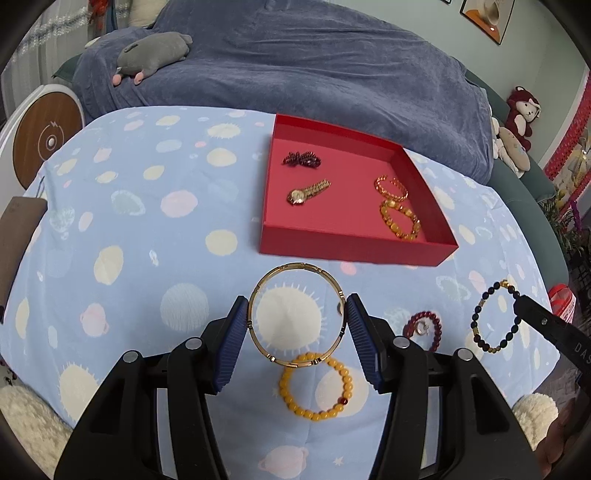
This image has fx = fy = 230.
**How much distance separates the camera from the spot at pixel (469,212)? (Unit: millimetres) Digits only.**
397

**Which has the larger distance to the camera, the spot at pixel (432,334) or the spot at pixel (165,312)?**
spot at pixel (432,334)

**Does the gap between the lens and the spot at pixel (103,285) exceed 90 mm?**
Yes

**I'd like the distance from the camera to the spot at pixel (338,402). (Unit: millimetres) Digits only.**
158

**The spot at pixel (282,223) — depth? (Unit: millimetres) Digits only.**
261

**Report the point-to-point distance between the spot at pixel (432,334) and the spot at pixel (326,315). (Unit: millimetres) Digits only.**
134

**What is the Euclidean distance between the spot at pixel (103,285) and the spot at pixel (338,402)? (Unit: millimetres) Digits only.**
250

